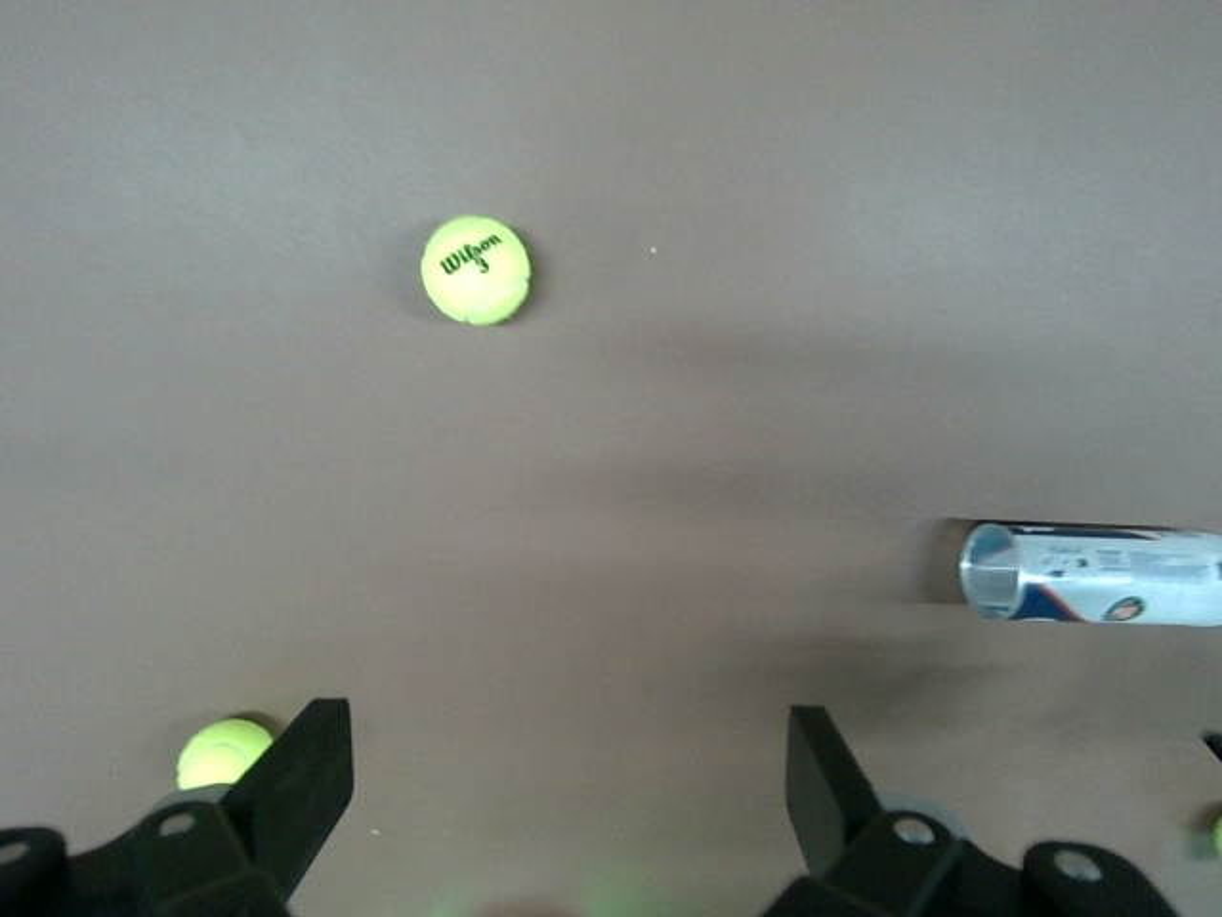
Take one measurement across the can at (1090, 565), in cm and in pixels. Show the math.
True size ≈ 7.4 cm
Opposite edges: (1089, 621), (1092, 526)
Apparent size = √((1092 - 1089)² + (621 - 526)²) = 95 px
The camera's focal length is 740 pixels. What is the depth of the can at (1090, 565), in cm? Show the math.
Distance = focal length × true size / apparent size = 740 × 7.4 / 95 = 57.6 cm
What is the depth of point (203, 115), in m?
0.47
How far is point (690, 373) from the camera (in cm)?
54.5
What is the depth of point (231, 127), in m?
0.47
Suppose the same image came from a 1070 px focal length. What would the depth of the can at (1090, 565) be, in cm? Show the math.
Distance = focal length × true size / apparent size = 1070 × 7.4 / 95 = 83.3 cm
